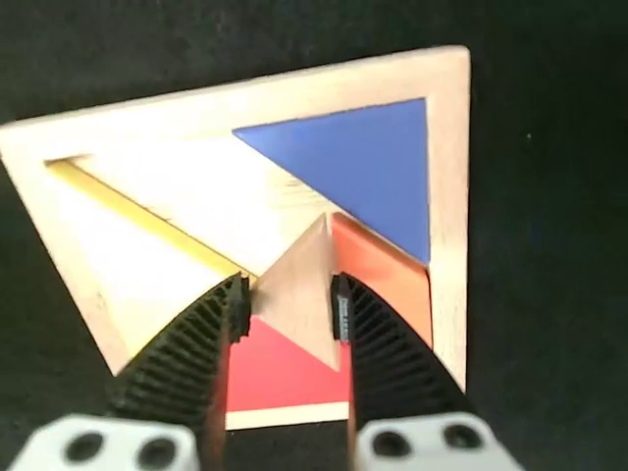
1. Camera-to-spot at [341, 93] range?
11.0 cm
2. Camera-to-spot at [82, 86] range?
11.5 cm
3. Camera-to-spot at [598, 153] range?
12.0 cm
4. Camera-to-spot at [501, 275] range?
14.0 cm
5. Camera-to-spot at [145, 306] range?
14.3 cm
